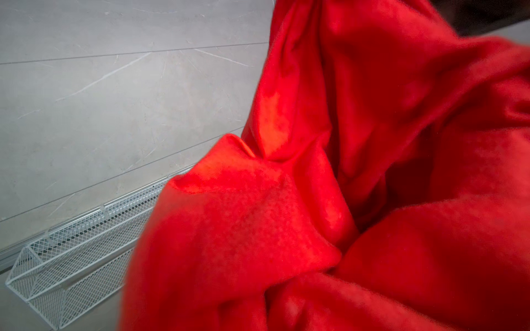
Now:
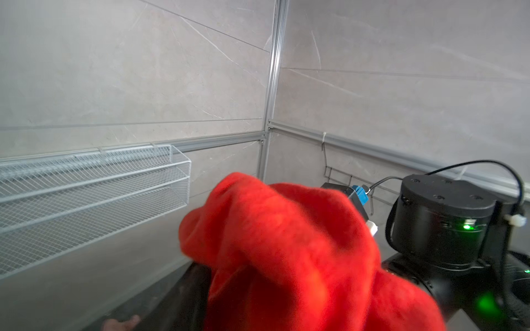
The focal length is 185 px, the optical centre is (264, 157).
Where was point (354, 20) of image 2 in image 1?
out of view
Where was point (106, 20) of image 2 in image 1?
[145, 77]
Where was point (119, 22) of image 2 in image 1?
[153, 75]
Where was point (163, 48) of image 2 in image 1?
[189, 81]
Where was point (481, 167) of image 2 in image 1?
out of view
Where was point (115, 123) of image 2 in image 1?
[172, 153]
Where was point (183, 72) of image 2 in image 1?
[210, 93]
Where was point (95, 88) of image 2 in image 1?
[152, 132]
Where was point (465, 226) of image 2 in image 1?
moved
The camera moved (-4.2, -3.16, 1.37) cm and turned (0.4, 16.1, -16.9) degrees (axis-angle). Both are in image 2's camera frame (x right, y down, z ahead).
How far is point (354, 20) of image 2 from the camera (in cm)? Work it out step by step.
In image 1: out of view, so can't triangulate
Estimated depth ≈ 58.5 cm
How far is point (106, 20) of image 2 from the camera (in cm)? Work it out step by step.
In image 1: (145, 77)
Lens distortion: small, but non-square pixels can throw off triangulation
Estimated depth ≈ 37.1 cm
